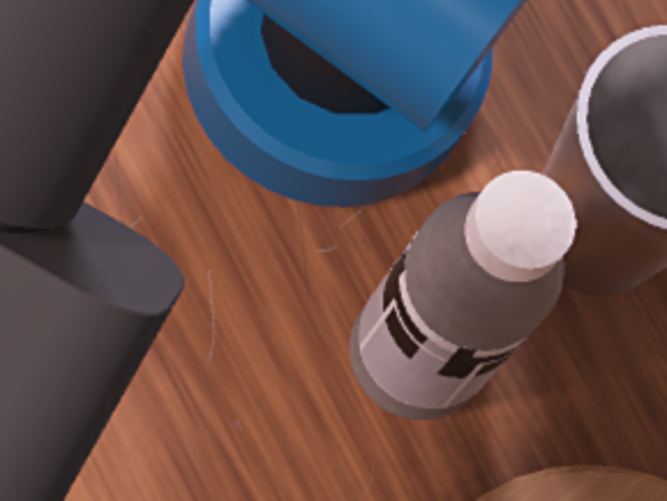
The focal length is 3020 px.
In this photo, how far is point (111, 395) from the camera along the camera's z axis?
510mm

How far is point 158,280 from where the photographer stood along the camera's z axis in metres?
0.521

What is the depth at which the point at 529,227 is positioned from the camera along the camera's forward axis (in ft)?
2.866

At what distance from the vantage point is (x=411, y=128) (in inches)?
38.90

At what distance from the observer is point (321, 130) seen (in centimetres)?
98.1

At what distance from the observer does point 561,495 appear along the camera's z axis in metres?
0.981
